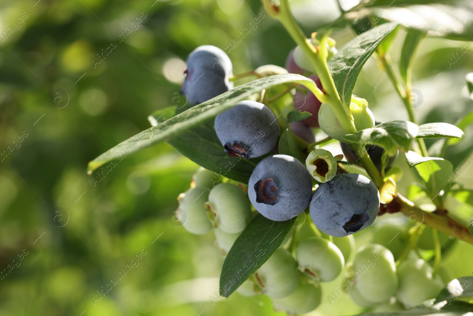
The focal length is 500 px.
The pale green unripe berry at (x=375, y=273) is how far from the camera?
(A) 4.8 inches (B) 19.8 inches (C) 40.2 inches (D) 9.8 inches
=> (A) 4.8 inches
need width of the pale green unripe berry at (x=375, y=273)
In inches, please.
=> 0.6 inches
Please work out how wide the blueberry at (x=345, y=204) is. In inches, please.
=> 0.6 inches
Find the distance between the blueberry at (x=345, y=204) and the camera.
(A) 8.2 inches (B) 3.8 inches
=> (B) 3.8 inches
